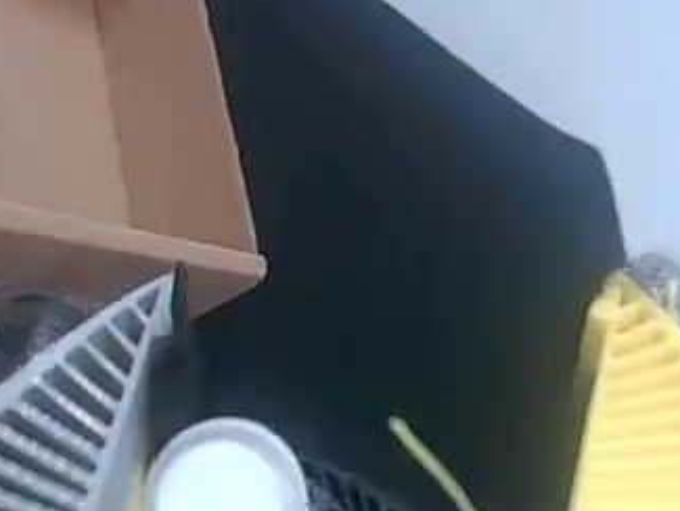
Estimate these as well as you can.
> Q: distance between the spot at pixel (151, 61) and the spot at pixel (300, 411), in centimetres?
Looks like 14.2 centimetres.
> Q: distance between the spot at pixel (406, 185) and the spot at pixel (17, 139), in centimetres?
Looks like 25.6 centimetres.
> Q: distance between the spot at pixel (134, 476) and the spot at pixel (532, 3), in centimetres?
Looks like 96.1 centimetres.
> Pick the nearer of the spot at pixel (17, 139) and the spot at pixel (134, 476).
That's the spot at pixel (134, 476).
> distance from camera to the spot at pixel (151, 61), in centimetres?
Approximately 35.0 centimetres.
